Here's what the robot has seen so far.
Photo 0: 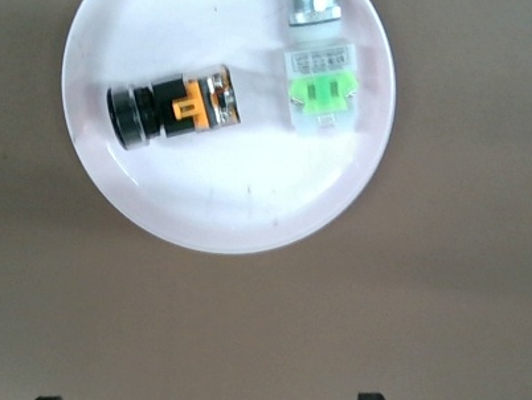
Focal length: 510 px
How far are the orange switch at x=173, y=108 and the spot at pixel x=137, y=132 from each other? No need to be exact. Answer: 24 mm
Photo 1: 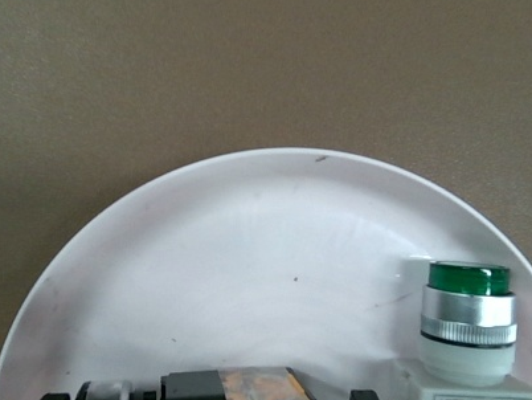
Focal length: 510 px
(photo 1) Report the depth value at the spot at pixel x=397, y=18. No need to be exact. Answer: 177 mm
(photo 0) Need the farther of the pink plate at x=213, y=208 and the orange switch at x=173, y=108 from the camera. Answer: The pink plate
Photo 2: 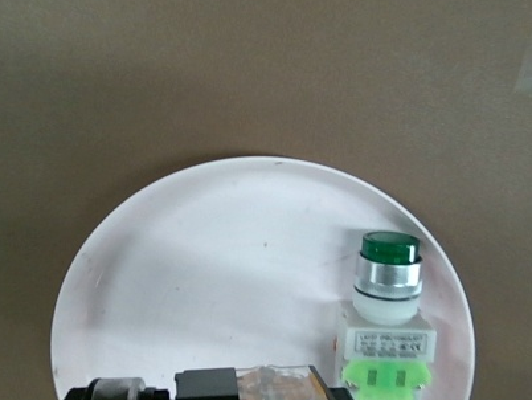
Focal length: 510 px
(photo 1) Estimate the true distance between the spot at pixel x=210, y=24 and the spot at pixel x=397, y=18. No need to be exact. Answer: 63 mm
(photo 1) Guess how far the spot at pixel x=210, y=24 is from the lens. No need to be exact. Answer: 174 mm
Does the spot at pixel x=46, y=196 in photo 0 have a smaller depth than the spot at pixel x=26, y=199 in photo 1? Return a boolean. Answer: False
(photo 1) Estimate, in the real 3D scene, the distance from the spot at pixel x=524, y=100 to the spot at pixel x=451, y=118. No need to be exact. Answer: 26 mm
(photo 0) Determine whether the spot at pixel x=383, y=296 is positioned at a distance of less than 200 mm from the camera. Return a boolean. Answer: False
